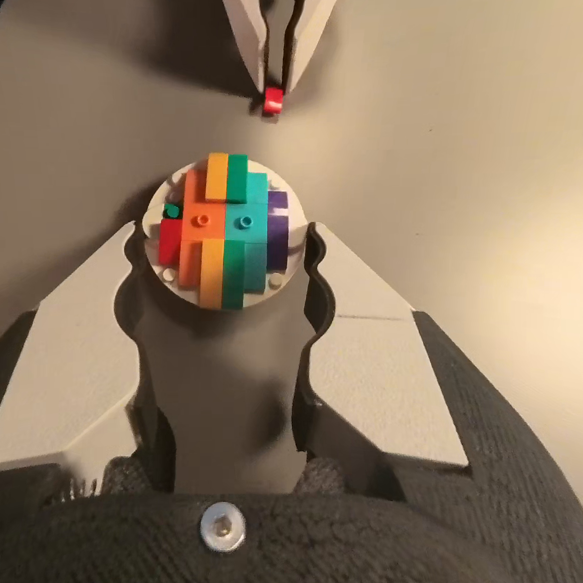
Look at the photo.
Q: Distance between point (260, 106) and point (521, 68) please
Report lengths in centimeters.
A: 13.7
Q: What's the distance to point (171, 119) from the camera position? Report lengths in centimeters.
A: 17.2
Q: camera to point (521, 68) distance pls
Report lengths in centimeters.
A: 21.3
Q: Work out how far point (570, 238) is from point (310, 150). Report lengths in centimeters.
A: 11.7
Q: Need depth of point (260, 106) from the camera. Report lengths in centimeters.
A: 18.1
Q: From the camera's point of view, is point (570, 238) or point (62, 345) farther away?
A: point (570, 238)
Q: What distance is point (310, 150) from the camera at? Report lengths in centimeters.
A: 18.0
Q: What's the distance to point (270, 13) from the camera position? Report lengths in centimeters.
A: 19.9
